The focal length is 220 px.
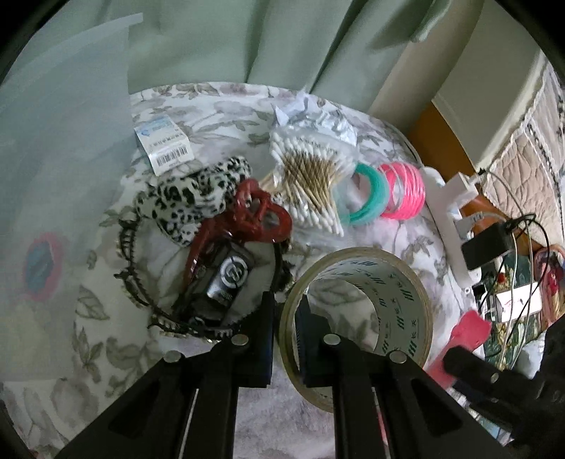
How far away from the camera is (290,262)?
0.577 feet

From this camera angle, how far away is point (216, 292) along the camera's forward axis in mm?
126

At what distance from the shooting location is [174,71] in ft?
0.802

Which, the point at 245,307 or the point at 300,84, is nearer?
the point at 245,307

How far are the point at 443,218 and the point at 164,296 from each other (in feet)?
1.087

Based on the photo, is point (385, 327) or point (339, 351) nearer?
point (339, 351)

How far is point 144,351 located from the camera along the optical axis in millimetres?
119

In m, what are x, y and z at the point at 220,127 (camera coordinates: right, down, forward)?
(-0.078, -0.149, 0.244)

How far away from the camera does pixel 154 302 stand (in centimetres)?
13.8

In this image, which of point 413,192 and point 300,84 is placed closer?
point 413,192

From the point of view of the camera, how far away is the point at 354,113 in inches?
13.67

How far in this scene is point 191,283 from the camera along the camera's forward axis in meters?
0.135

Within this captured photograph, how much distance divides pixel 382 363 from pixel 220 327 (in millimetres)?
101

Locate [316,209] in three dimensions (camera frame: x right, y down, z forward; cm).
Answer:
(2.6, -2.5, 15.8)

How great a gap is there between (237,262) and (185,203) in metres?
0.049

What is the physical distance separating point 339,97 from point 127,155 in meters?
0.359

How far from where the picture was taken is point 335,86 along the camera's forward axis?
0.996 feet

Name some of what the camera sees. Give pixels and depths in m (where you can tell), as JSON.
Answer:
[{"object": "barcoded box", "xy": [164, 143], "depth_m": 0.179}, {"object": "brown tape roll", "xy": [399, 282], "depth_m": 0.112}, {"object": "translucent container", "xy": [53, 141]}, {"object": "leopard-print band", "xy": [191, 198]}, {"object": "black toothed headband", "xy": [134, 282]}]
